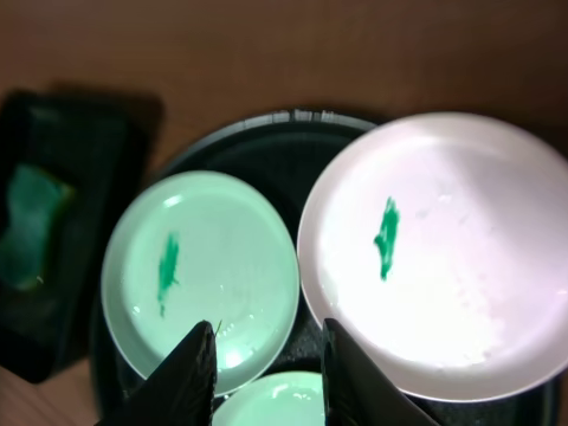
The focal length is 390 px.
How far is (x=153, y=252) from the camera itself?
0.349m

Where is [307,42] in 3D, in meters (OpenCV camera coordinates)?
(0.021, -0.155, 0.348)

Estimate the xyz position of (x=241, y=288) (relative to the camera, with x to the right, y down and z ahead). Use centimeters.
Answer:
(-3.6, 6.3, 32.2)

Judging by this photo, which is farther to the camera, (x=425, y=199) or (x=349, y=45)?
(x=349, y=45)

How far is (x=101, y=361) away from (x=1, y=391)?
15.0 centimetres

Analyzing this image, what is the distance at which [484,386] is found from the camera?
245 mm

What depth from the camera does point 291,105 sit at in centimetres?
34.3

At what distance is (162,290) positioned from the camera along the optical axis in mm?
342

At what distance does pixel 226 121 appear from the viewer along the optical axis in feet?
1.178

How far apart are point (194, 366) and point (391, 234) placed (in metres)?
0.234

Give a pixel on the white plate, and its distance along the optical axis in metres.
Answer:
[477,272], 0.263 metres

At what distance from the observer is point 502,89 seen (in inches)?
11.71

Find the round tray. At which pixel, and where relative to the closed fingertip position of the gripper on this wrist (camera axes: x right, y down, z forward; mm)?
(292, 135), offset (13, -100, 231)

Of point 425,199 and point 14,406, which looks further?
point 14,406

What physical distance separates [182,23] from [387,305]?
0.338 metres

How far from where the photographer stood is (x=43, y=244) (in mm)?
373

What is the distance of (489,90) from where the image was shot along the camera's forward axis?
0.984ft

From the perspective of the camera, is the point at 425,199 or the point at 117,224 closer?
the point at 425,199

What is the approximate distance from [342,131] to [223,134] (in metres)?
0.103
